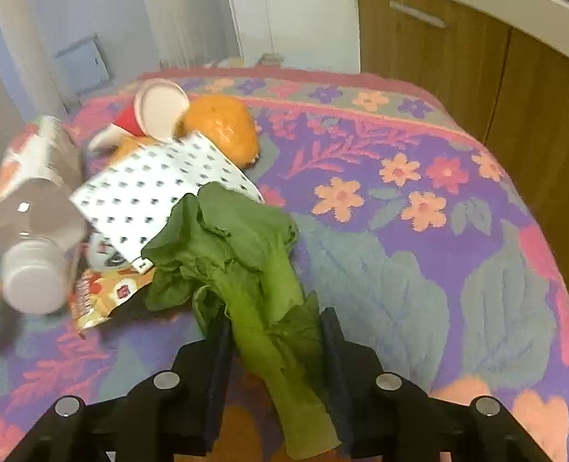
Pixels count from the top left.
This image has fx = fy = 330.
**Question:** So how far away from us is point column 355, row 446 in this picture?
Options: 0.062m | 0.226m | 0.118m
**Answer:** 0.062m

**Question:** Give the depth of point column 375, row 425 relative to the camera.
Options: 0.040m | 0.064m
**Answer:** 0.064m

**Question:** From the camera's point of view, is point column 261, row 369 or point column 136, row 36 farther away?
Options: point column 261, row 369 | point column 136, row 36
**Answer:** point column 136, row 36

**Question:** How much farther from the camera is point column 443, row 180 than point column 387, row 386?
Options: 0.174m | 0.278m | 0.446m | 0.108m
**Answer:** 0.108m

**Question:** please estimate depth for point column 430, row 33
Options: 0.761m | 0.403m
**Answer:** 0.403m

**Question:** Not the pixel distance, the real one: how far is point column 387, row 386 from point column 136, row 36?
Options: 1.136m | 2.150m
**Answer:** 2.150m

